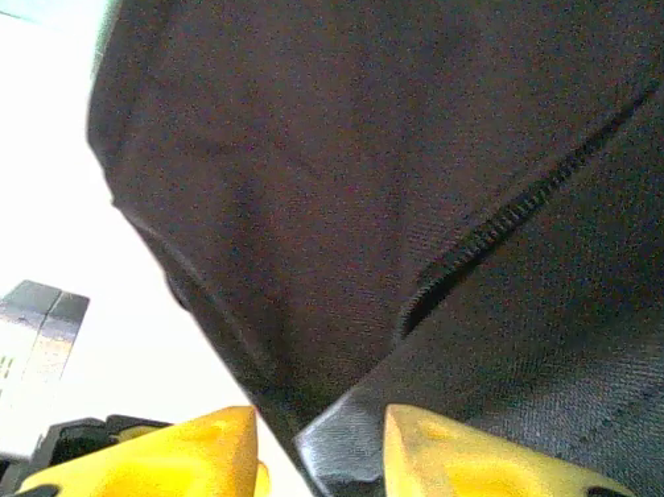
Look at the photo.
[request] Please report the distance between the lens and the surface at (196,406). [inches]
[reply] 12.6in
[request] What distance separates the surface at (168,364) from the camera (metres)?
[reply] 0.338m
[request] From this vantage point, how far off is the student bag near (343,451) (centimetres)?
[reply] 16.9cm
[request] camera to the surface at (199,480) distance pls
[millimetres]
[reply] 66mm
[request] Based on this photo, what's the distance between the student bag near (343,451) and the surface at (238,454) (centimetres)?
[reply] 10.2cm
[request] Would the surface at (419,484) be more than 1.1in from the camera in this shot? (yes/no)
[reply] yes
